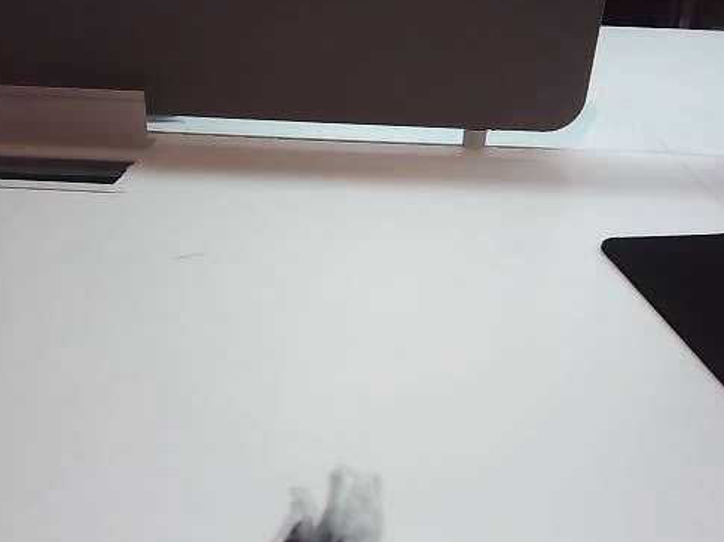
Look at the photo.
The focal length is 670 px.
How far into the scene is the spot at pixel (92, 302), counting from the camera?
Its depth is about 42.3 cm.
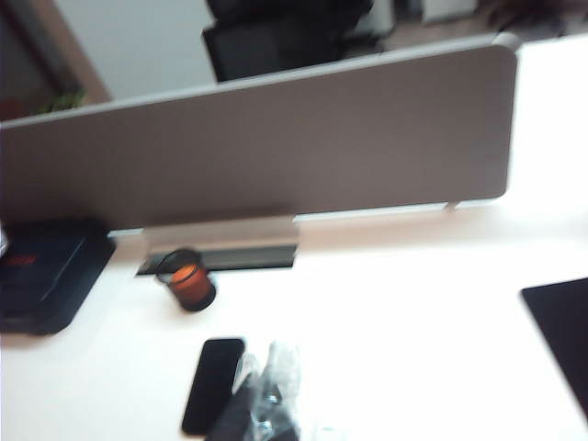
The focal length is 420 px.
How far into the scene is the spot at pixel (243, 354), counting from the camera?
Its depth is about 71.4 cm.
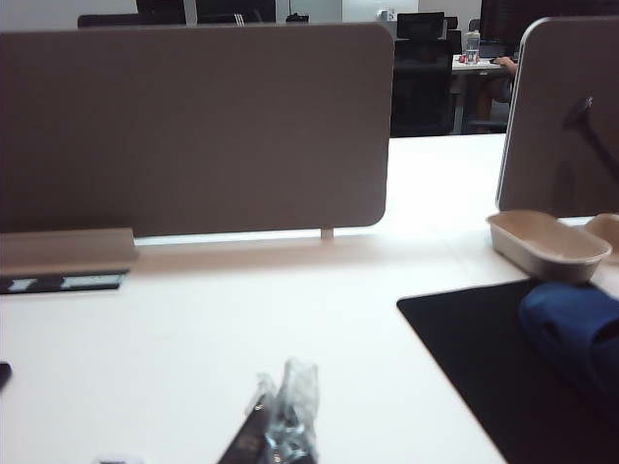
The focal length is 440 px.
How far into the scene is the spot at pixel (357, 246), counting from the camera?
Its depth is about 76.7 cm.
